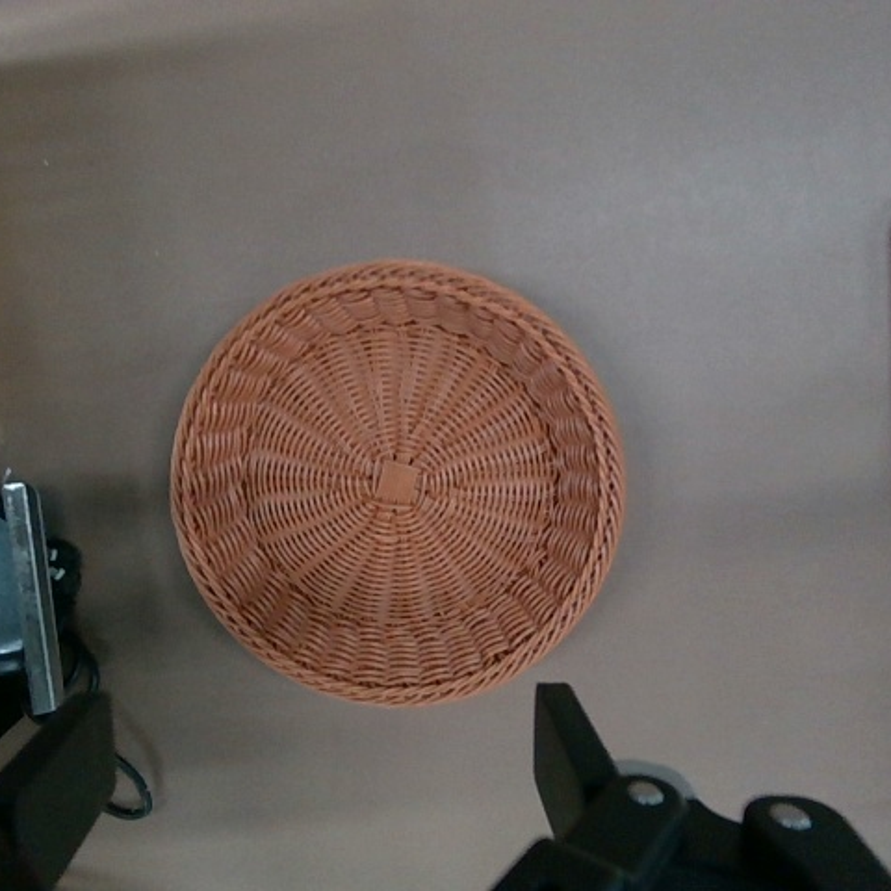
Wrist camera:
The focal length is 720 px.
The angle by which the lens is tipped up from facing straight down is 9 degrees.
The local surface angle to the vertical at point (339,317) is 34 degrees.
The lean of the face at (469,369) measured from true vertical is 85 degrees.
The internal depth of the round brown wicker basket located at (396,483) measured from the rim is 4.8 cm.
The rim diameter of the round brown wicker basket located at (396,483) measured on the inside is 27.4 cm.
